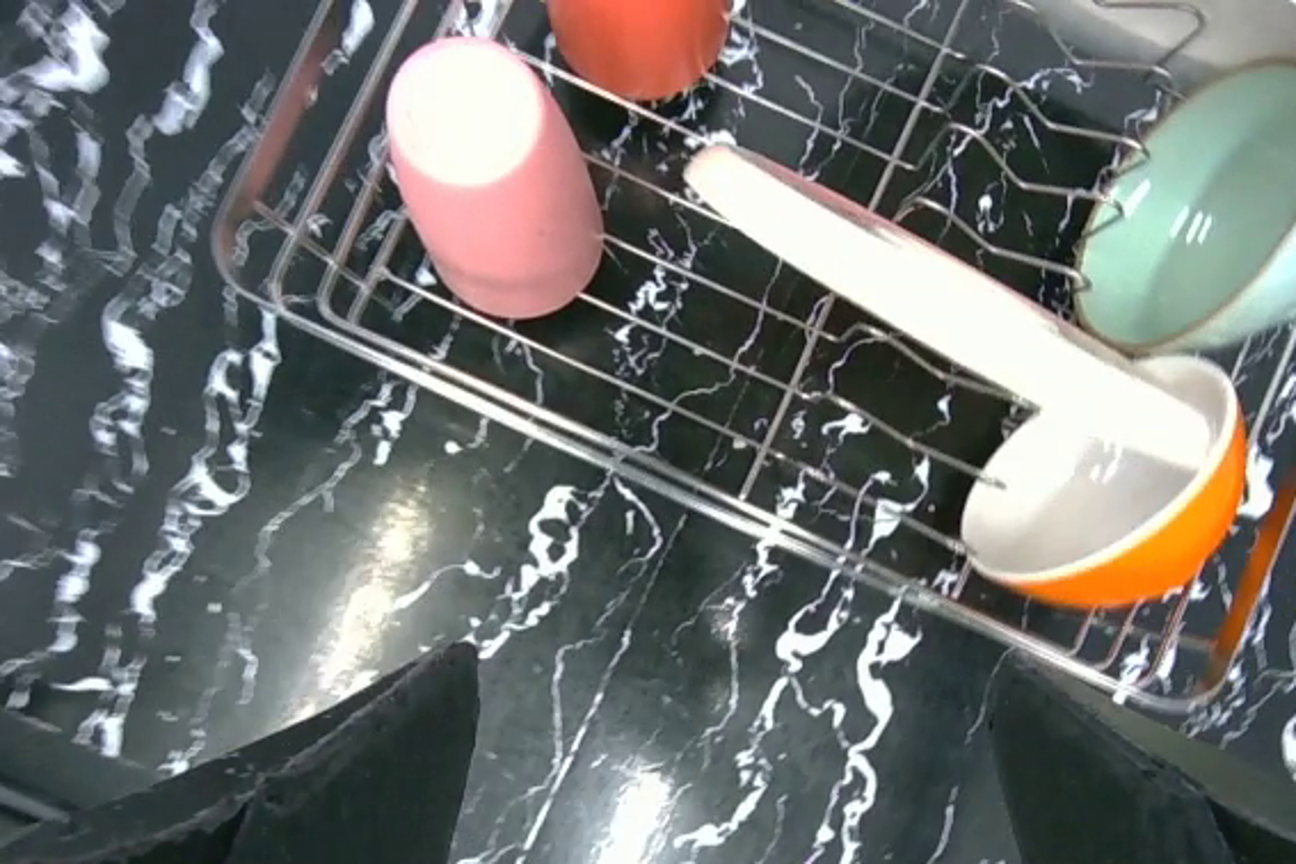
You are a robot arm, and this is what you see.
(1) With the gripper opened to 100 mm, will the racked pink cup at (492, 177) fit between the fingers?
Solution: yes
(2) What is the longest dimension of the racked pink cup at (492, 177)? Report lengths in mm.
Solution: approx. 114 mm
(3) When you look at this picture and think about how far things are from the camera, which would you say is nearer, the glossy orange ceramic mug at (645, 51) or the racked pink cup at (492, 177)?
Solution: the racked pink cup
